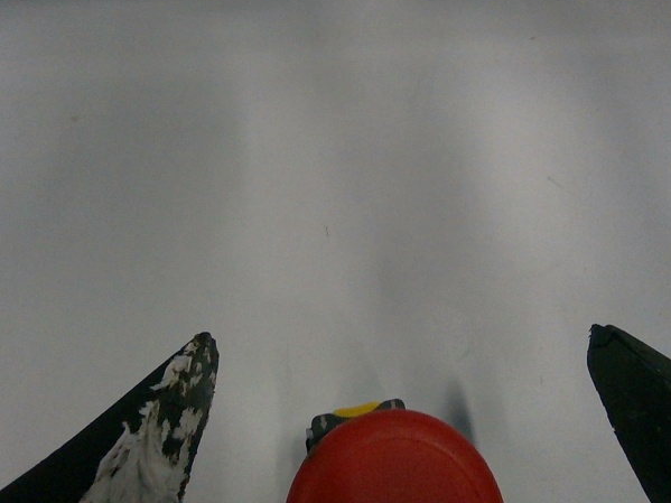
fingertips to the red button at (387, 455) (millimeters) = 27
